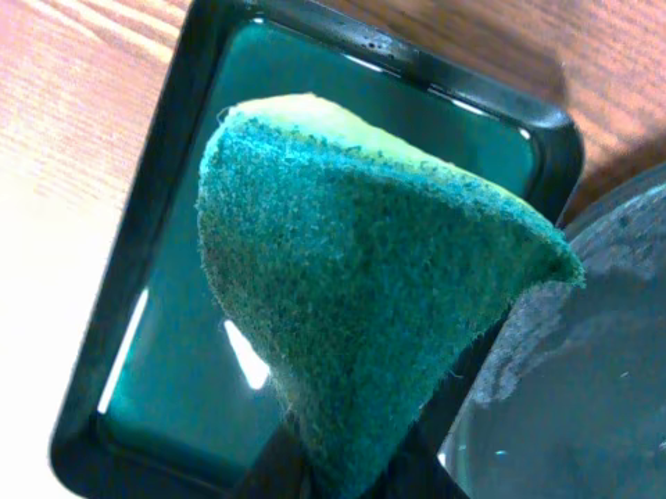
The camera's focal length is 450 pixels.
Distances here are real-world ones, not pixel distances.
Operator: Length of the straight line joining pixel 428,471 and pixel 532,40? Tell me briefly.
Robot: About 0.232 m apart.
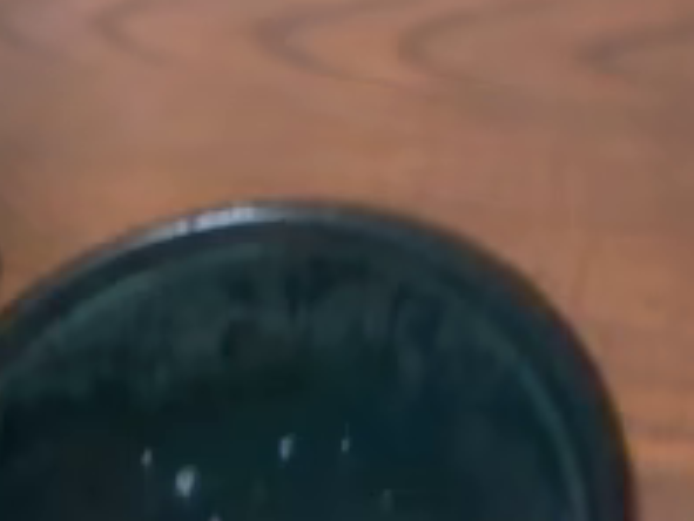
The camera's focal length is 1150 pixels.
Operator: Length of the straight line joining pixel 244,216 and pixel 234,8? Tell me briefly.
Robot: About 0.171 m apart.
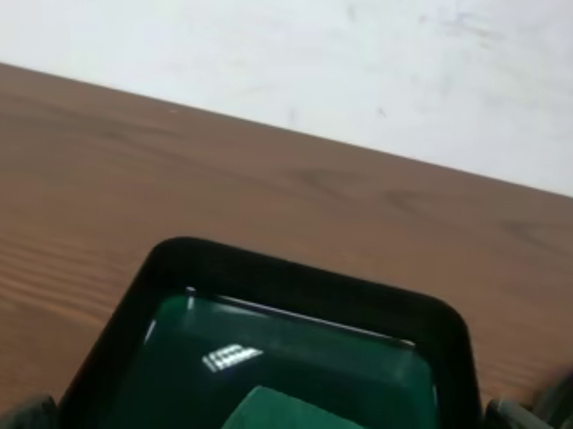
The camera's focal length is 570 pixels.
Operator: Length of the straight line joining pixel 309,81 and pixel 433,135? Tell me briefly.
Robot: About 0.139 m apart.
